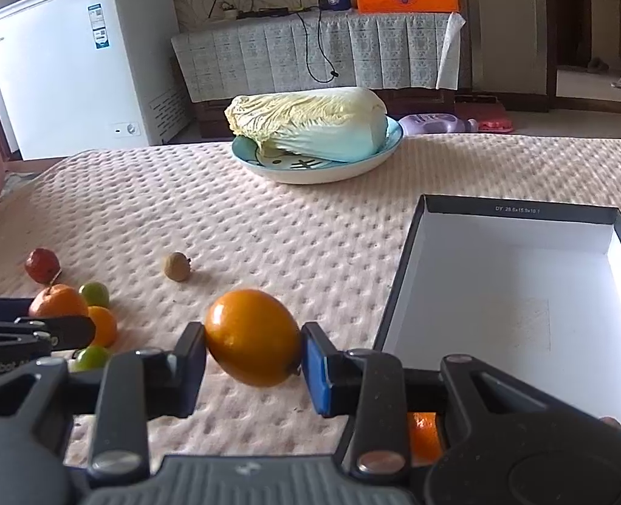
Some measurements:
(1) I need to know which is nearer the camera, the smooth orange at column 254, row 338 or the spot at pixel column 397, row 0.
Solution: smooth orange at column 254, row 338
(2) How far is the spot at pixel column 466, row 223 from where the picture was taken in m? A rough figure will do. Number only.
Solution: 0.35
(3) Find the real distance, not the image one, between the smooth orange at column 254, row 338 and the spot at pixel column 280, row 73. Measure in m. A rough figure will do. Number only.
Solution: 1.78
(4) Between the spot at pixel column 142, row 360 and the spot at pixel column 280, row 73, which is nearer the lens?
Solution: spot at pixel column 142, row 360
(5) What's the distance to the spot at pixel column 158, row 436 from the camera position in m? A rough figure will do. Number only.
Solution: 0.23
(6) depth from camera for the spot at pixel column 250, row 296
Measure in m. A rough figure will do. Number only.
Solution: 0.14
